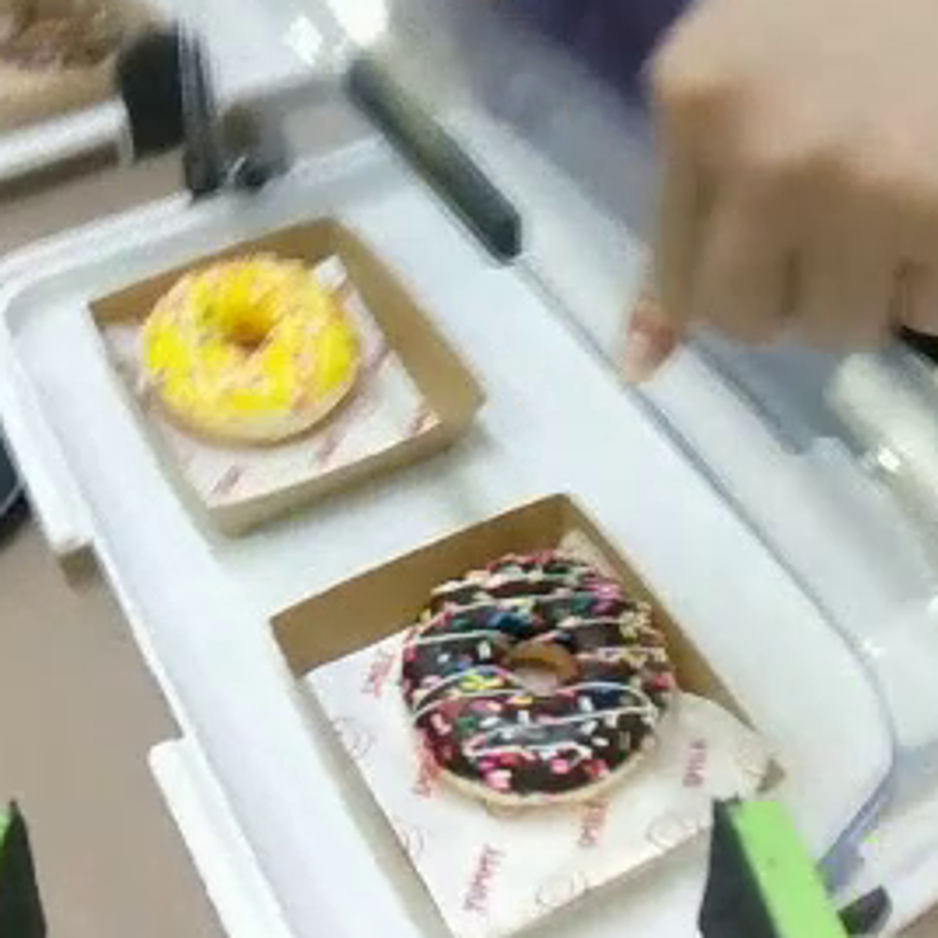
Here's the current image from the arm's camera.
Does the width of the yellow-glazed donut at (x=253, y=341) exceed 2 inches?
Yes.

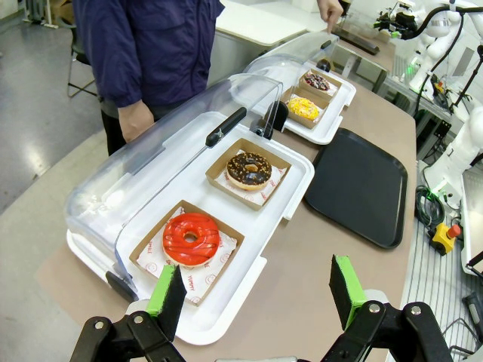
Does the width of the red-glazed donut at (x=197, y=253) exceed 8 inches?
No.

